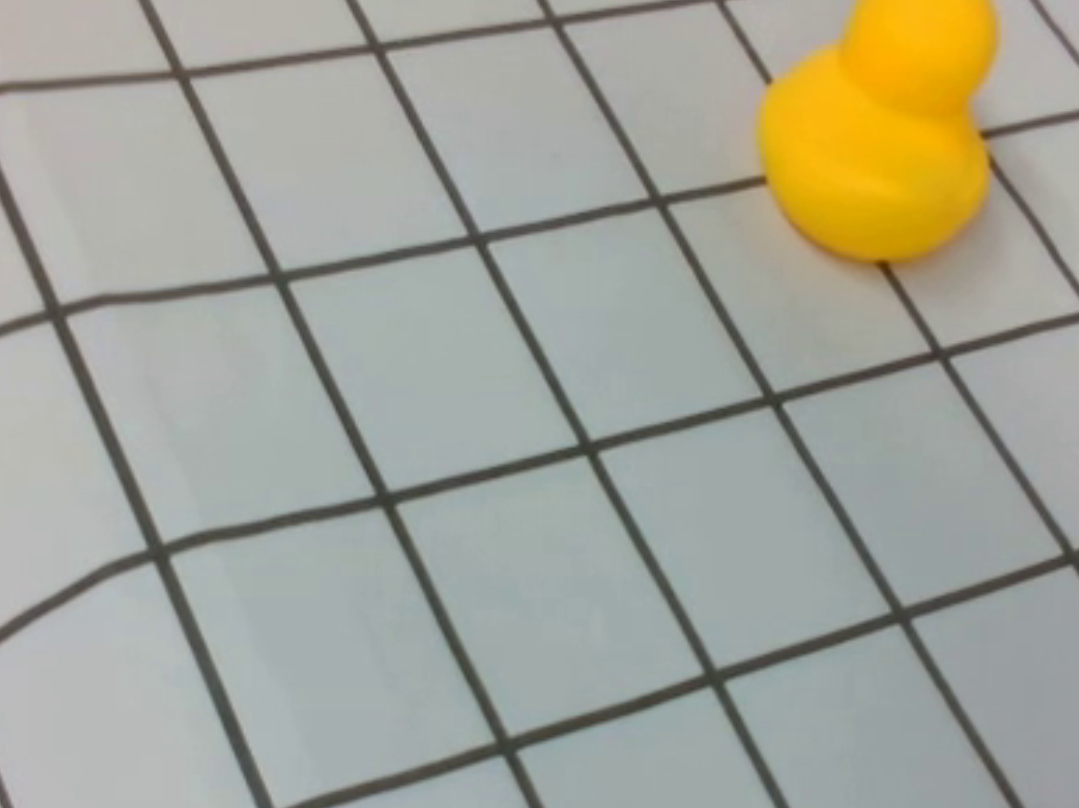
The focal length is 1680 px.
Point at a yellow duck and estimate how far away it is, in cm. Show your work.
Pixel: (876, 160)
Endpoints: (765, 102), (971, 114)
Span in pixels = √((971 - 765)² + (114 - 102)²) = 206 px
True span ≈ 3.9 cm
Distance from the camera = focal length × true span / span in pixels = 1680 × 3.9 / 206 = 31.8 cm
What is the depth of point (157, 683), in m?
0.248
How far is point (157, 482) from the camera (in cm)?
26.3
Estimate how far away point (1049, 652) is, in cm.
29.3
